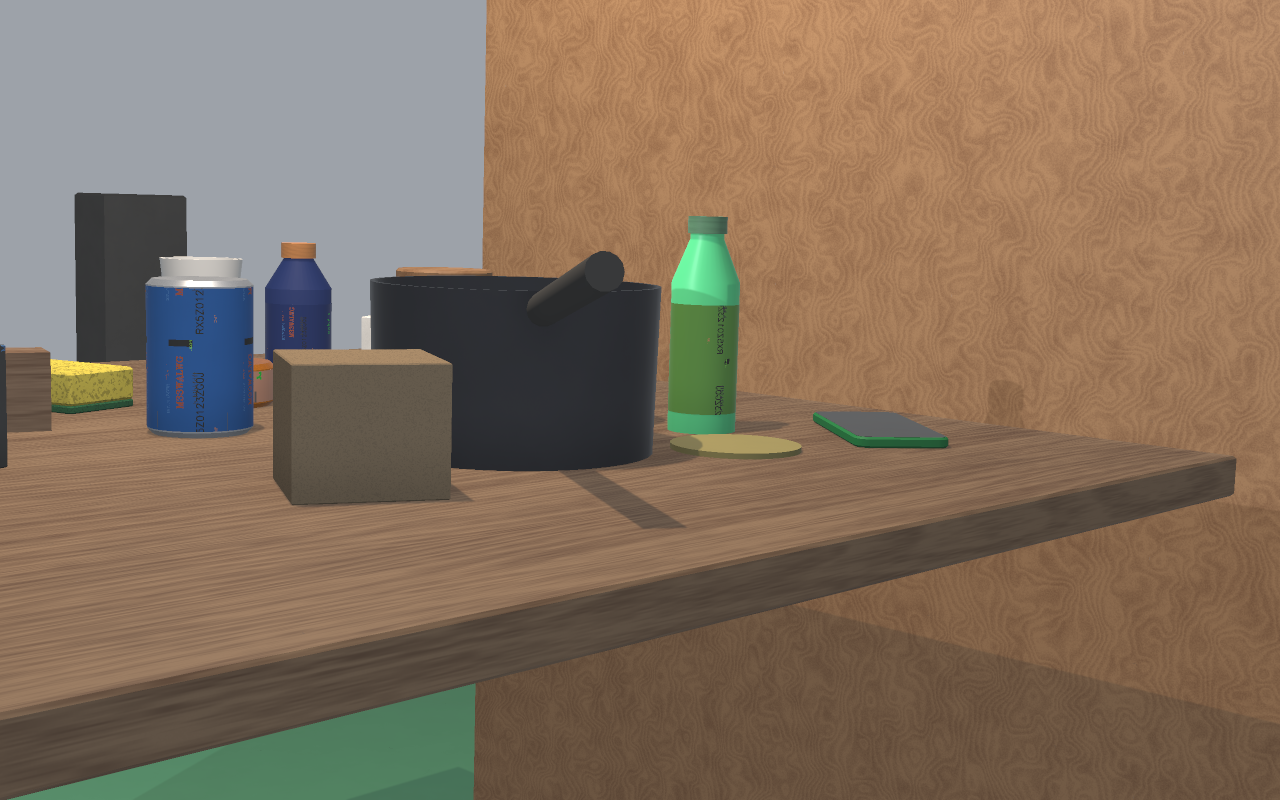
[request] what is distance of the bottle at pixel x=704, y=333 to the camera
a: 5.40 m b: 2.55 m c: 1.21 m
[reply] c
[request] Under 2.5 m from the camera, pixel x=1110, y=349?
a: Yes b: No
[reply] a
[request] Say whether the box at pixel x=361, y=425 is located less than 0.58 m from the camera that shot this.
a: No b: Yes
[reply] a
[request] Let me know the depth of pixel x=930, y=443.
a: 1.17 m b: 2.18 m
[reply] a
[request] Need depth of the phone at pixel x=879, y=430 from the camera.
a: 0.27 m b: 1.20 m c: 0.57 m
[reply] b
